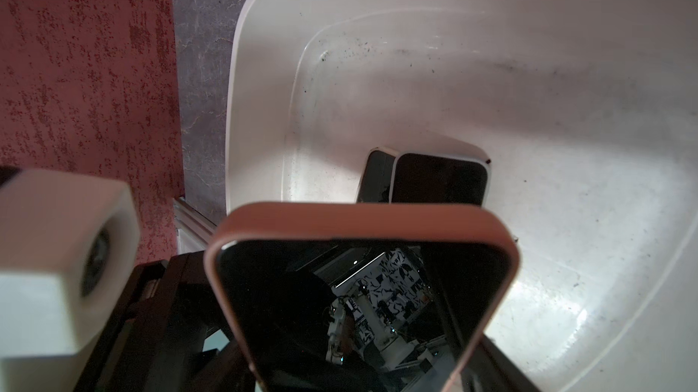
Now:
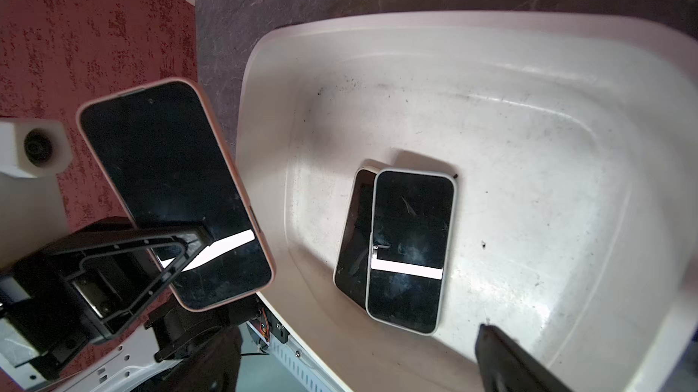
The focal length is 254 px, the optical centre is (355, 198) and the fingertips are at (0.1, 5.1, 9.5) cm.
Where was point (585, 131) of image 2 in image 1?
[658, 114]
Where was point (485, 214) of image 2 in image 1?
[520, 206]
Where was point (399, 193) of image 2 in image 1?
[420, 179]
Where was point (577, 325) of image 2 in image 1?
[625, 332]
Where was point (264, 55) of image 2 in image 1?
[259, 8]
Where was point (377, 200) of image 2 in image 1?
[394, 186]
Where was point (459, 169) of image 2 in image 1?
[493, 154]
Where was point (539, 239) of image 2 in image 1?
[584, 236]
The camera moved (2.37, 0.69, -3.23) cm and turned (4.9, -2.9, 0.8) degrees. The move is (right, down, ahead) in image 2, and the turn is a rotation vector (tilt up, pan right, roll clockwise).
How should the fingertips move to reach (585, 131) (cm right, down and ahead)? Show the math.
Same point in image 1: (658, 114)
Lens distortion: small
Corrected for the turn = (658, 114) rotated by (-4.9, 2.9, -0.8) degrees = (681, 129)
Shift in x = 681 − 585 = 96 px
Pixels from centre = 681 − 355 = 326 px
Depth = (focal length × move right − pixels from centre × move ahead) / shift = (254 × 2.37 − 326 × (-3.23)) / 96 = (601.98 − (-1052.98)) / 96 = 1654.96 / 96 = 17.2 cm
Right of the camera ≈ 15.7 cm
Down from the camera ≈ -4.2 cm
Offset = (right, down, depth) − fingertips = (15.7, -4.2, 17.2) − (0.1, 5.1, 9.5) = (15.6, -9.3, 7.7) cm
Between the fingers? no
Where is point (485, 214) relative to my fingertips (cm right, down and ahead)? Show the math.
Same point in image 1: (520, 206)
Lens distortion: small
Corrected for the turn = (520, 206) rotated by (-4.9, 2.9, -0.8) degrees = (540, 226)
Shift in x = 540 − 485 = 55 px
Pixels from centre = 540 − 355 = 185 px
Depth = (focal length × move right − pixels from centre × move ahead) / shift = (254 × 2.37 − 185 × (-3.23)) / 55 = (601.98 − (-597.55)) / 55 = 1199.53 / 55 = 21.8 cm
Right of the camera = (x − centre x) × depth / focal length = (485 − 355) × 21.8 / 254 = 11.2 cm
Down from the camera = (y − centre y) × depth / focal length = (214 − 198) × 21.8 / 254 = 1.4 cm
Offset = (right, down, depth) − fingertips = (11.2, 1.4, 21.8) − (0.1, 5.1, 9.5) = (11.1, -3.7, 12.3) cm
Between the fingers? no
